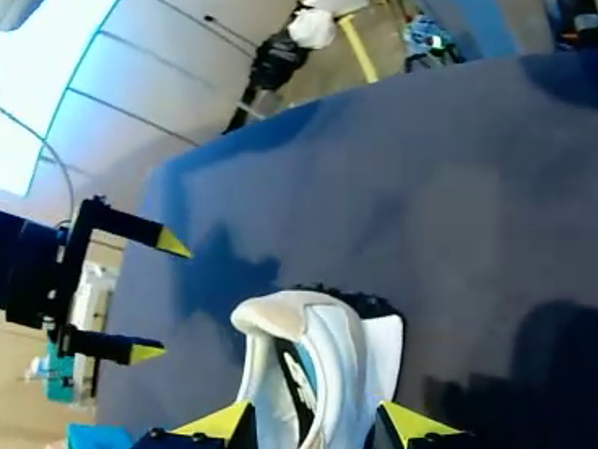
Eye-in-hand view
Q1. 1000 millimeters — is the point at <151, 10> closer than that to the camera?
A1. No

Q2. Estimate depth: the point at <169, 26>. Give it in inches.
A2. 75.7

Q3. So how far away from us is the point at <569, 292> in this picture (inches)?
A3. 6.8

